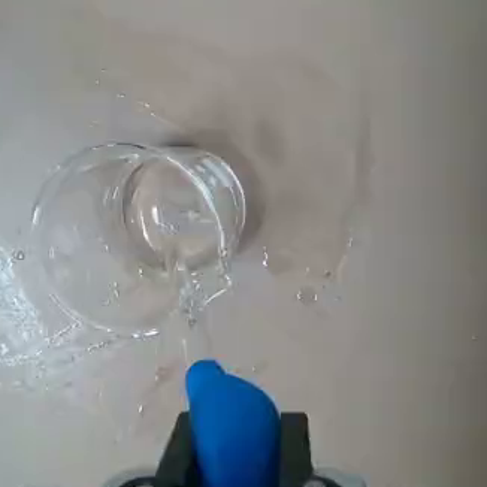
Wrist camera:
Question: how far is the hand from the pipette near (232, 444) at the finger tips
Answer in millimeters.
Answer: 26

